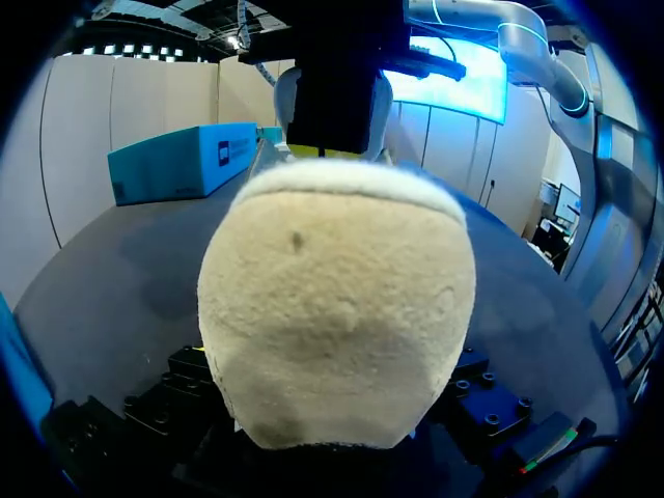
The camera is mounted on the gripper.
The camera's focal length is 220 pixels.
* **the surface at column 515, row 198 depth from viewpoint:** 183.8 cm
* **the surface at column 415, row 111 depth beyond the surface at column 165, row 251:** 146.0 cm
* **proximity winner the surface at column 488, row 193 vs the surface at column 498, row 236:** the surface at column 498, row 236
